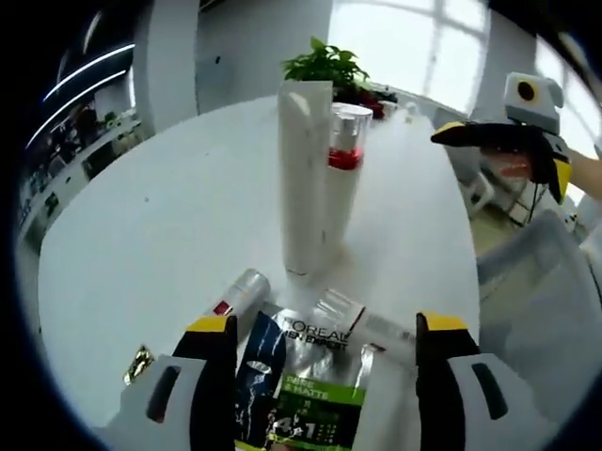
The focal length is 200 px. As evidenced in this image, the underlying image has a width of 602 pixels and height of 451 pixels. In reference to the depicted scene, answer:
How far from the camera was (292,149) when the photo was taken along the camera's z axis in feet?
0.305

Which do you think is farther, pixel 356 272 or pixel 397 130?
pixel 397 130

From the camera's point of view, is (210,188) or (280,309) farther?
(210,188)

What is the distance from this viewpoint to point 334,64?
2.172 feet

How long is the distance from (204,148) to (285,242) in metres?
0.476

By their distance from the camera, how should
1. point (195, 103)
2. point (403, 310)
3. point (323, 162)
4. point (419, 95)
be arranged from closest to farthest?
point (323, 162) → point (403, 310) → point (419, 95) → point (195, 103)

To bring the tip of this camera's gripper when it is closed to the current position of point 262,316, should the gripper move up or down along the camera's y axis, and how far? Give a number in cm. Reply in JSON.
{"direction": "down", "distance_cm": 3.2}

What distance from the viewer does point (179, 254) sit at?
217mm

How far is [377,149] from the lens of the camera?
506 millimetres

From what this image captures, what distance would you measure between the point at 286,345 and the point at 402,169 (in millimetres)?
440

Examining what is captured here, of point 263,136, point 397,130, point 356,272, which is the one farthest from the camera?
point 397,130

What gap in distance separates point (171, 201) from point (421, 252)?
1.394 feet

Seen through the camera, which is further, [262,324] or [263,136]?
[263,136]

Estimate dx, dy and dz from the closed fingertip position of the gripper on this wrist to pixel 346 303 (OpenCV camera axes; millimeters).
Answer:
(28, 18, 59)

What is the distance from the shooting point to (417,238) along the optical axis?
27.7 cm

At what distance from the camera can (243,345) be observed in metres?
0.154

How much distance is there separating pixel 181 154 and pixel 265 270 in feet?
1.528

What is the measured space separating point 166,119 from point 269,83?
138.1cm

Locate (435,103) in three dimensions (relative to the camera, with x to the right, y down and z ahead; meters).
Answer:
(1.196, -1.323, 1.479)

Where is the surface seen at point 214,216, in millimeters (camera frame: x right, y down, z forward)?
(-158, -23, 270)

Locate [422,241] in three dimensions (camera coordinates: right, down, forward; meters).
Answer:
(0.156, 0.014, 0.274)

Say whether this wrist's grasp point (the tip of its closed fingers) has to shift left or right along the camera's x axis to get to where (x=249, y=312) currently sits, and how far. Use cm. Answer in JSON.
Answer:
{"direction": "left", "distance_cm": 6.3}

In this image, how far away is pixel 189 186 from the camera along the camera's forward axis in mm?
320

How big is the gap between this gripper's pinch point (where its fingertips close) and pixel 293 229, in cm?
5.6

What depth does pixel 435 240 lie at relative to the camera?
0.278m

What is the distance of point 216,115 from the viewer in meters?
0.744

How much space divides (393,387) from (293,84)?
0.783ft
